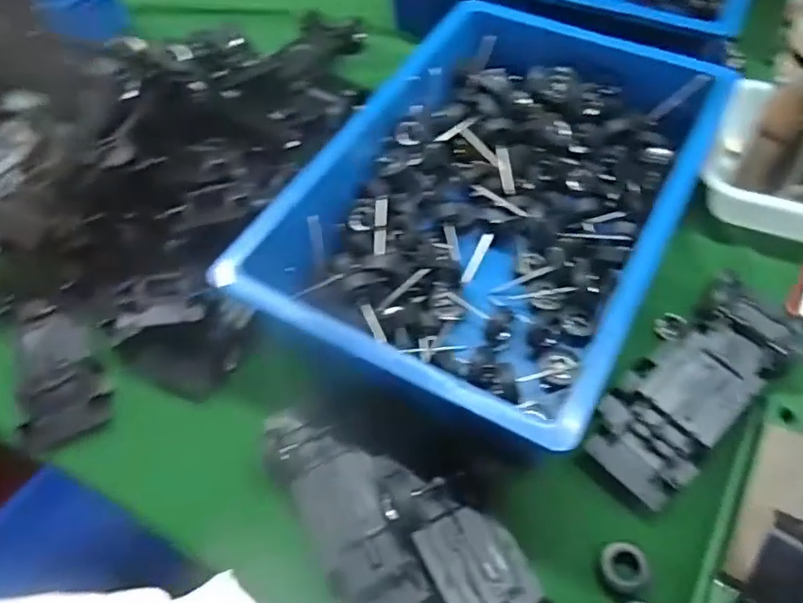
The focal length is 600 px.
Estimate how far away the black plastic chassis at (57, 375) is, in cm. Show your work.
Endpoints: (56, 313), (56, 449)
Physical size ~ 12.6 cm
Size in the image = 449 - 313 = 136 px
Distance from the camera = focal length * physical size / size in the image = 600 * 12.6 / 136 = 55.6 cm
